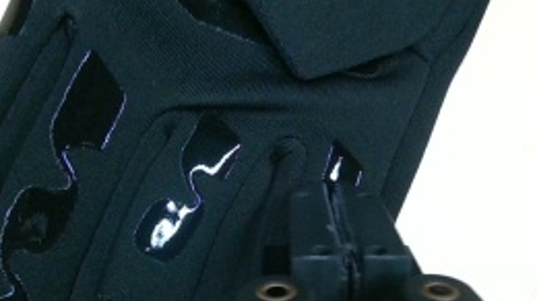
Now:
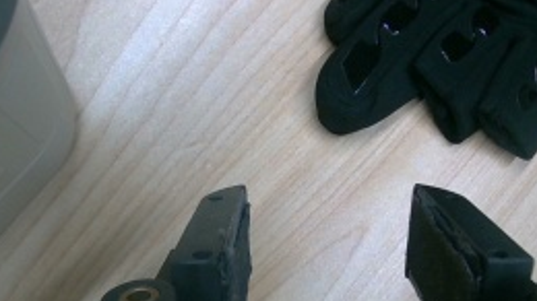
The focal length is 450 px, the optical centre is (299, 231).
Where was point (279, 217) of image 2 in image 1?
out of view
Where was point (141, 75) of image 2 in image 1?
out of view
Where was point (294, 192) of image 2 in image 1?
out of view
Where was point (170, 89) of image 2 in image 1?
out of view
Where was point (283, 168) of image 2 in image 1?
out of view
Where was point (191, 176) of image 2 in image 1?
out of view
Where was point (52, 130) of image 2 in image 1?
out of view
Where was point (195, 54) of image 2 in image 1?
out of view
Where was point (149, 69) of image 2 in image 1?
out of view
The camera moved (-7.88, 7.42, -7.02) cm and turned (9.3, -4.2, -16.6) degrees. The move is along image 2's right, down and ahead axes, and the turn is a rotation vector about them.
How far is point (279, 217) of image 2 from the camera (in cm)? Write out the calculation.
Match in image 1: out of view, so can't triangulate
Depth ≈ 15.9 cm
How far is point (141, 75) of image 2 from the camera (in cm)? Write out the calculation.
Match in image 1: out of view, so can't triangulate
Depth ≈ 15.5 cm
